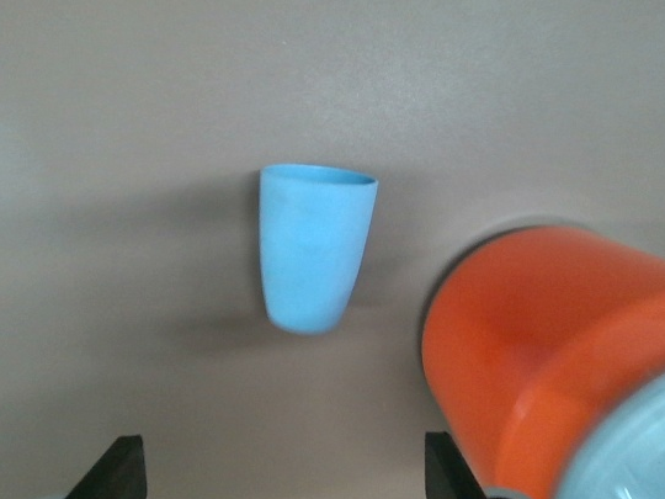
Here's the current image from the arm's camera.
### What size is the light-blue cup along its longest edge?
About 11.6 centimeters.

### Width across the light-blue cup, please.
About 7.0 centimeters.

